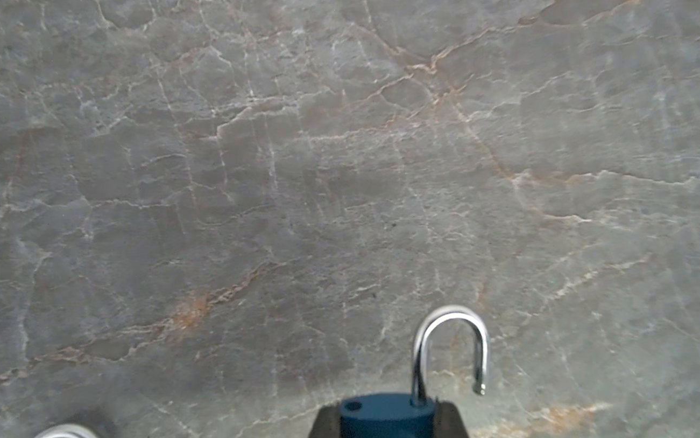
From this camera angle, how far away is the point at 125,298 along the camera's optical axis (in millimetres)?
157

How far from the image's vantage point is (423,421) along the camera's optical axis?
0.086 metres

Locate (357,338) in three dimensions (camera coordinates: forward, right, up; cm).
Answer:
(15.6, 0.4, -4.8)

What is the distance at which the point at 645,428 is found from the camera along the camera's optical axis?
0.498 ft

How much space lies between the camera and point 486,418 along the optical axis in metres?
0.151

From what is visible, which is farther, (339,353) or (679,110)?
(679,110)

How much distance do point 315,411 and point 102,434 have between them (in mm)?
82

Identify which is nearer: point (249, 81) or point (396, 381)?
point (396, 381)

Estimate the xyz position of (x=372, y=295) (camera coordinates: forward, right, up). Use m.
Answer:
(0.159, 0.011, -0.031)

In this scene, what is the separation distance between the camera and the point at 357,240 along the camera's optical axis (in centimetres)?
16.3

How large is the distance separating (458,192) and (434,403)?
10.0 centimetres

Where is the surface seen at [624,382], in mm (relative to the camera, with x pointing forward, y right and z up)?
(155, 126, -70)

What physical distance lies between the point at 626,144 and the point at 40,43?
0.282 meters

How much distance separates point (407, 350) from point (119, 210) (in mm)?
135

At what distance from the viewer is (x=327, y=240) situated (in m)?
0.163

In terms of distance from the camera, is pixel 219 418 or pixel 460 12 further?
pixel 460 12

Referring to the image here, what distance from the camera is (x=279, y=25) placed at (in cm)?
18.0

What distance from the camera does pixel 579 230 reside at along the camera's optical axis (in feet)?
0.547

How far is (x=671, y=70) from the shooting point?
7.23 inches

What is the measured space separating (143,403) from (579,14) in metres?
0.270

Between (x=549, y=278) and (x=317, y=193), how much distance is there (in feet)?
0.374
